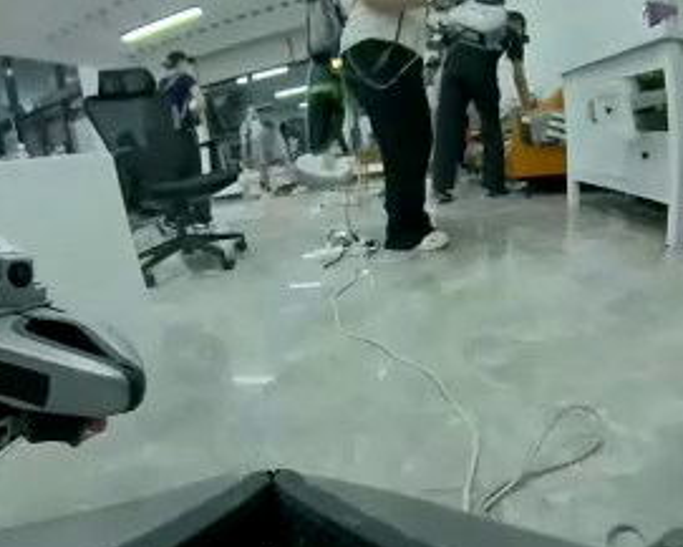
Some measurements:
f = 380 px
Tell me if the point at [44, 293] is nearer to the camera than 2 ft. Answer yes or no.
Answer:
Yes.
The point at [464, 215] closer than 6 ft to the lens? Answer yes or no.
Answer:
No.
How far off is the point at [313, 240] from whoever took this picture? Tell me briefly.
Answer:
It's about 6.7 ft away.
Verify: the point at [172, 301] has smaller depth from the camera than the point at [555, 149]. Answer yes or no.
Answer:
Yes.
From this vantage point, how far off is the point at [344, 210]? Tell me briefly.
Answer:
It's about 9.4 ft away.
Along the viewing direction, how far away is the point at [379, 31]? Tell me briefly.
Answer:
Roughly 4.3 ft.
